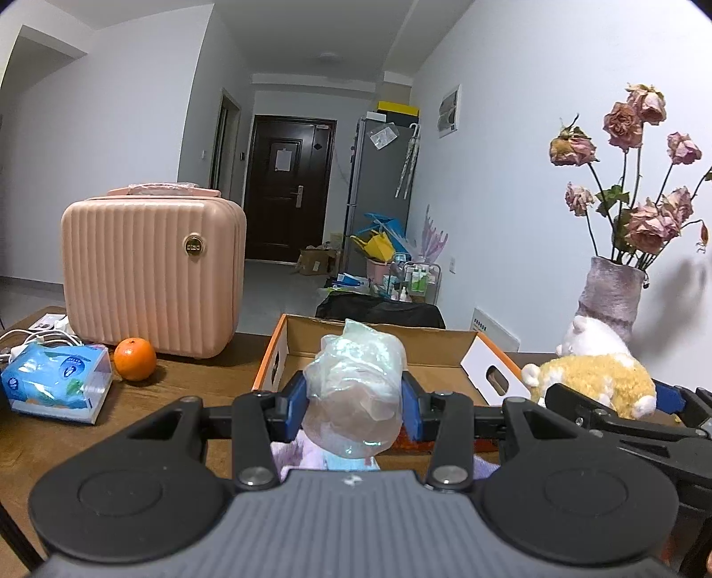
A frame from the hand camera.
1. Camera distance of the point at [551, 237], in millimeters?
1003 millimeters, roughly.
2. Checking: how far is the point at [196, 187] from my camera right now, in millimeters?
It's about 454 millimeters away.
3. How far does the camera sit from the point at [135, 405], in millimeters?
Looks like 325 millimeters.
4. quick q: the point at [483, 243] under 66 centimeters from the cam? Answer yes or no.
No
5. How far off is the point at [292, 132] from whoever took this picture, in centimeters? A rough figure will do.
It's about 420 centimeters away.
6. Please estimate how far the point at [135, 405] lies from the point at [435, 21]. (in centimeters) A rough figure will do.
Approximately 290 centimeters.
